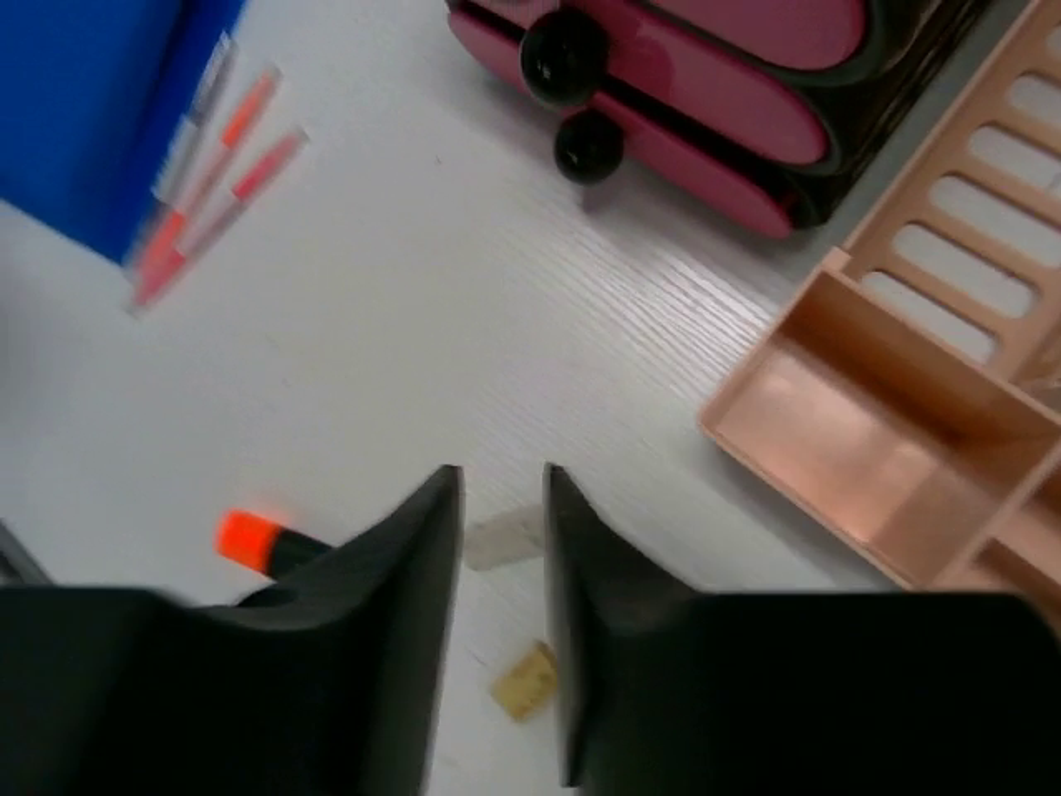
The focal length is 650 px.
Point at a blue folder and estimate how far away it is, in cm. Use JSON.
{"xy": [101, 75], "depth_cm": 38.3}
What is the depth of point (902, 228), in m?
0.269
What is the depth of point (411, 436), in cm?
33.0
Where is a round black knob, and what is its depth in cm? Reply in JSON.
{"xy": [566, 45], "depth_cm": 20.7}
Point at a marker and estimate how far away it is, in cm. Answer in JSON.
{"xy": [156, 281], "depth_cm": 38.3}
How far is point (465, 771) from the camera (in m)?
0.313
